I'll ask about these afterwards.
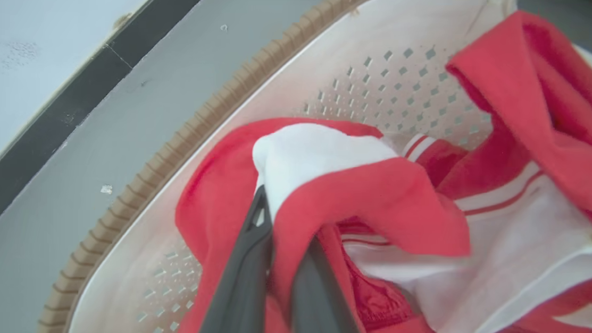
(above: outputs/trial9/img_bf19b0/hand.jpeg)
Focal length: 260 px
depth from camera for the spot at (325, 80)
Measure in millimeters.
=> 163
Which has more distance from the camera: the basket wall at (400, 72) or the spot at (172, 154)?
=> basket wall at (400, 72)
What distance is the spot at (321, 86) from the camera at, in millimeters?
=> 166
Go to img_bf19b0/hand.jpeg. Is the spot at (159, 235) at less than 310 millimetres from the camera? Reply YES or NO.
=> YES
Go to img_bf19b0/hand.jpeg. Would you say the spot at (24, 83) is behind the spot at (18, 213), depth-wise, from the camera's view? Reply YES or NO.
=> NO
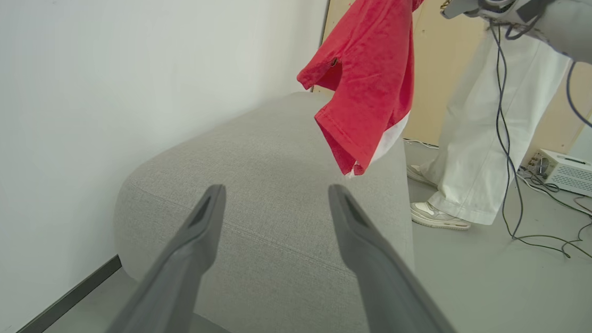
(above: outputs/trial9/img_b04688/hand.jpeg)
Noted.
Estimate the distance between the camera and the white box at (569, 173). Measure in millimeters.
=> 1627
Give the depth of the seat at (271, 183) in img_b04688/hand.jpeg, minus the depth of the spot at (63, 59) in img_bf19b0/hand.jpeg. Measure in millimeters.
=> 202
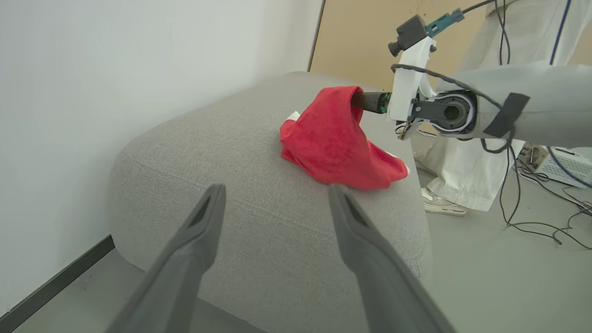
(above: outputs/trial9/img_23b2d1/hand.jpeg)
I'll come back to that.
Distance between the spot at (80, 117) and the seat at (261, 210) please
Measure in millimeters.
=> 370
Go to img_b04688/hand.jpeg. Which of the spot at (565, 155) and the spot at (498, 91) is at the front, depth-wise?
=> spot at (498, 91)
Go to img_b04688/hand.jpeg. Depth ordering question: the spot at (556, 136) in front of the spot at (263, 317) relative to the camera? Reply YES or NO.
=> NO
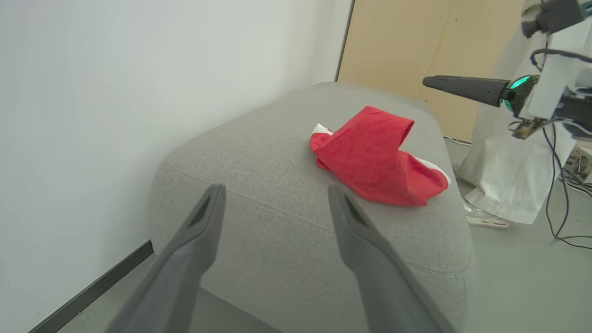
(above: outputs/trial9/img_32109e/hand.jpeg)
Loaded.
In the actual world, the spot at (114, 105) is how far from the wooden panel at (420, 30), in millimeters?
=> 1809
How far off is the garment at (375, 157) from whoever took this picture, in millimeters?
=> 357
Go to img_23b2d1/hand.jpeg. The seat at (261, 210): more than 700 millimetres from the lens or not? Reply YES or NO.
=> NO
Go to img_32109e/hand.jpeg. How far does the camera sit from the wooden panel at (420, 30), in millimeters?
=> 1639
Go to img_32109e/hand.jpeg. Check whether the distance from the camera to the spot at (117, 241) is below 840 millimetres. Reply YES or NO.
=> YES
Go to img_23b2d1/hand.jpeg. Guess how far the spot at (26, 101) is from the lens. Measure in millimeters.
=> 339
